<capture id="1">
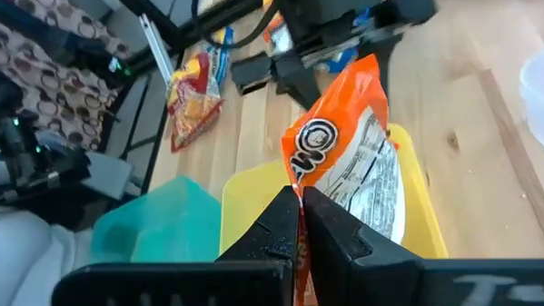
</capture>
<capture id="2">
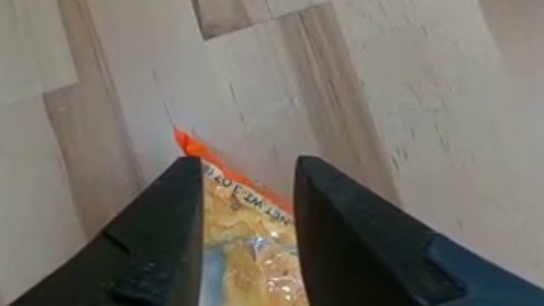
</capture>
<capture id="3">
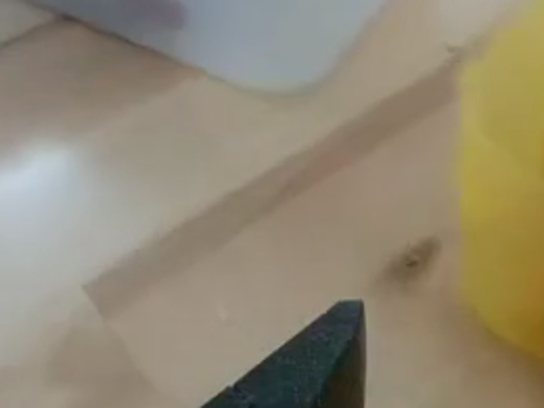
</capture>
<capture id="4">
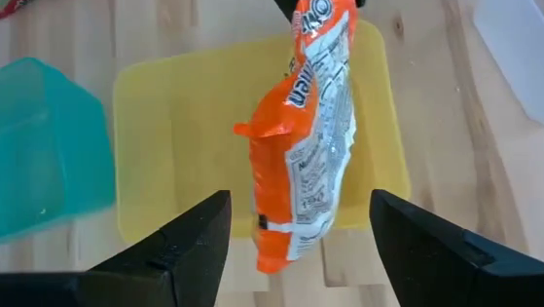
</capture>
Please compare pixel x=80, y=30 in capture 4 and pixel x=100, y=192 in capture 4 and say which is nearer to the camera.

pixel x=100, y=192 in capture 4

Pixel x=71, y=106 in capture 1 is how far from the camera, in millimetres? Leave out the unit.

2468

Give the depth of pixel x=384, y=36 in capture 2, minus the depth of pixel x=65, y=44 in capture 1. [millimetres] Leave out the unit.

-485

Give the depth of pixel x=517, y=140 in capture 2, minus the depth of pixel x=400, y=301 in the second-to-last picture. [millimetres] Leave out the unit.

31

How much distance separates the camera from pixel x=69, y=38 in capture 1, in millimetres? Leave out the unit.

693

